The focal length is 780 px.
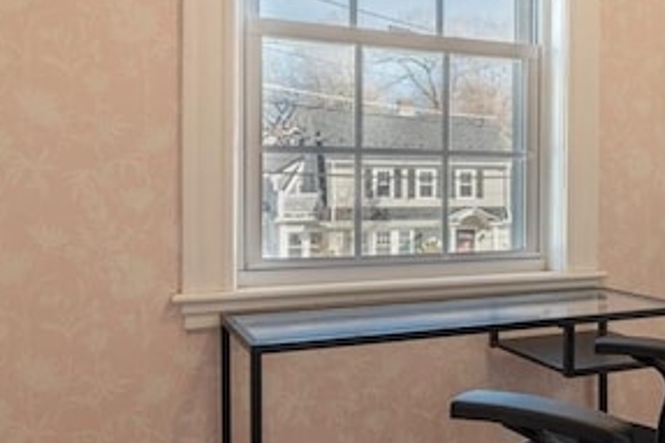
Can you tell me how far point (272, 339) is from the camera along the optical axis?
1589 mm

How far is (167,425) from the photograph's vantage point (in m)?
1.92

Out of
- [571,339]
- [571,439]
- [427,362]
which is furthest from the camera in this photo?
[427,362]

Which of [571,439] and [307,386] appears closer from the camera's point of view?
[571,439]

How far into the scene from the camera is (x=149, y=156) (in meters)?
1.88

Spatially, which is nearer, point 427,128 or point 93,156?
point 93,156

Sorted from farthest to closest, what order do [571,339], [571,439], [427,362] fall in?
1. [427,362]
2. [571,339]
3. [571,439]

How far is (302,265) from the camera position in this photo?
207 centimetres

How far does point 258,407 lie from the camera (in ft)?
5.22

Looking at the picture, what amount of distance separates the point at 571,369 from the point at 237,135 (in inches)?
38.6

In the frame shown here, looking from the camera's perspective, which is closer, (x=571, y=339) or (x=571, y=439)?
(x=571, y=439)

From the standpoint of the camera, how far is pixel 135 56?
1859mm

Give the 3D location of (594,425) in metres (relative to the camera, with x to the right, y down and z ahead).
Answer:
(0.37, 0.29, 1.07)

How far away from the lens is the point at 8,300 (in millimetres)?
1806

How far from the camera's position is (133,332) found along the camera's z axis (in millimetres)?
1886

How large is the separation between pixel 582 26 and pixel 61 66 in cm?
137

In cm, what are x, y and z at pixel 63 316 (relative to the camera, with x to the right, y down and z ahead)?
(-57, 21, 184)

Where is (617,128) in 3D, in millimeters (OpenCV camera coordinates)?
(858, -280, 2247)

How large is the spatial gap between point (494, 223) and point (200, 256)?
859 millimetres

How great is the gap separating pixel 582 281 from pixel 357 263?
0.67 metres

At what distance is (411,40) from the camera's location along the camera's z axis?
7.02 feet

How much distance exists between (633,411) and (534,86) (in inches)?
41.3

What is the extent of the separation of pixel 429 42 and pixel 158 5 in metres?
0.72
